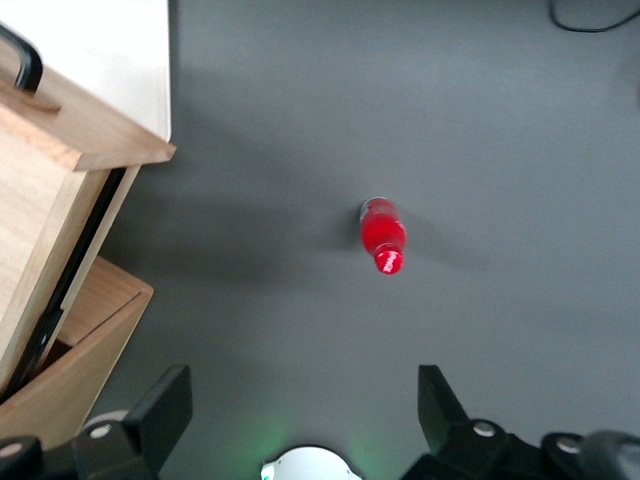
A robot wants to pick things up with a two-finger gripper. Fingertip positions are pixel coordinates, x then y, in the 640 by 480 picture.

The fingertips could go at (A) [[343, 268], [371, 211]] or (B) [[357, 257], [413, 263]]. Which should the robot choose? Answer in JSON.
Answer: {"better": "B", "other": "misses"}

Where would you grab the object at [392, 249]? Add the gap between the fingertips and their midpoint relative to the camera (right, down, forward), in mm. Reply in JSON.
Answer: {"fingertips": [[362, 254], [410, 239]], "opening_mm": 53, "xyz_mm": [66, 7, 412]}

